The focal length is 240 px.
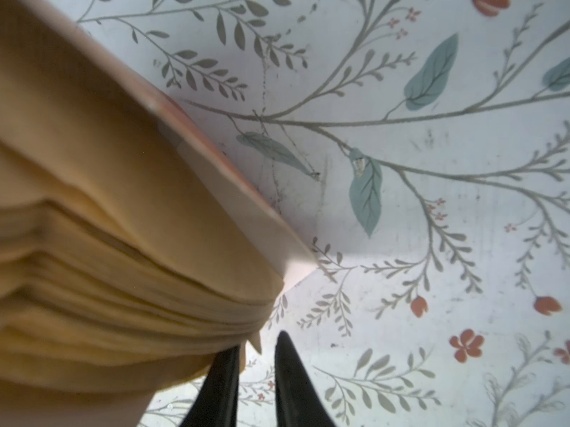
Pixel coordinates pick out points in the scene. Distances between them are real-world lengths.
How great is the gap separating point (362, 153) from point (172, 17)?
0.11 meters

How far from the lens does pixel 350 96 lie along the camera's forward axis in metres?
0.11

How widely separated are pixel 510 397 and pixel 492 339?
0.03 meters

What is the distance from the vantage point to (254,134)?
0.12m

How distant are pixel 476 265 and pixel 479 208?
0.03 meters

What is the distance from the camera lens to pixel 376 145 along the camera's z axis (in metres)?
0.12

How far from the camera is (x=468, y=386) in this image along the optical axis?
140 millimetres

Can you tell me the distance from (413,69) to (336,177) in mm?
54

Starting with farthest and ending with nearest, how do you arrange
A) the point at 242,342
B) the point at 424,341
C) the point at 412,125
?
the point at 424,341 → the point at 412,125 → the point at 242,342

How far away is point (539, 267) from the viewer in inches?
5.04

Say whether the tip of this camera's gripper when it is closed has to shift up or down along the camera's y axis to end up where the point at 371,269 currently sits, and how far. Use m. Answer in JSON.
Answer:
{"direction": "up", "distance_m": 0.022}

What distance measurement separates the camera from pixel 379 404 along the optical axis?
14.3cm

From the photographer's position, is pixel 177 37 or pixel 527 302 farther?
pixel 527 302

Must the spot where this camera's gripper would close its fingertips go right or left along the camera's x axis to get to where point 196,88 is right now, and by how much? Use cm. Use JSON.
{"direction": "left", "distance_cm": 3.1}

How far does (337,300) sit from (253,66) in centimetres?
11.7

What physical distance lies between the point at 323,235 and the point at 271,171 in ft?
0.13

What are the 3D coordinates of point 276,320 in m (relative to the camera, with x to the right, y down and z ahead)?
(-0.006, 0.055, 0.134)

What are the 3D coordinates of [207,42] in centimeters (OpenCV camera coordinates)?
(-3.6, -7.5, 10.7)

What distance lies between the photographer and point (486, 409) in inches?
5.62

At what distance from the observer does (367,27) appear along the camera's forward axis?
0.353 ft

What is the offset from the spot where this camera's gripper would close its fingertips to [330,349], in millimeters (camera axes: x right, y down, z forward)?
(36, 21, 42)

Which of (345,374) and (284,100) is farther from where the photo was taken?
(345,374)

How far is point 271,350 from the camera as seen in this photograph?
0.14 meters

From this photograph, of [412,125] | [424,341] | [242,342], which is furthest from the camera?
[424,341]

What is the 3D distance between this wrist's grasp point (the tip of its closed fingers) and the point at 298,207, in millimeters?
61

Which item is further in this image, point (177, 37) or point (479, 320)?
point (479, 320)

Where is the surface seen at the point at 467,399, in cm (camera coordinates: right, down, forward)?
(9.6, 9.2, 14.2)
